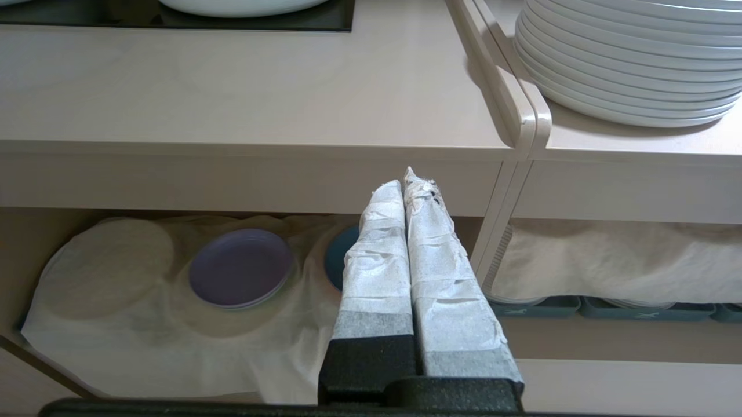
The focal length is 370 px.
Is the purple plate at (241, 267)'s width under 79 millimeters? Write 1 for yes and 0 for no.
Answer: 0
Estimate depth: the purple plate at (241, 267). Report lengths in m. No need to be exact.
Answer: 0.74
